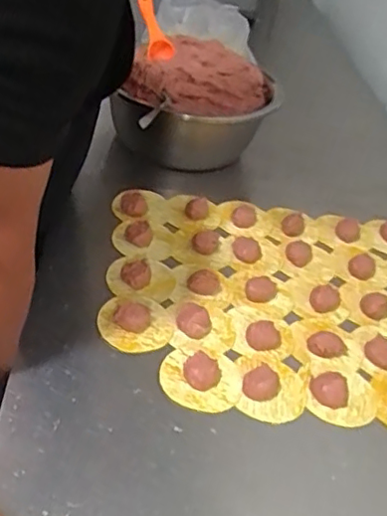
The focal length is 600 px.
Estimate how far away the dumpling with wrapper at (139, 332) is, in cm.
68.0
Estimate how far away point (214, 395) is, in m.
0.616
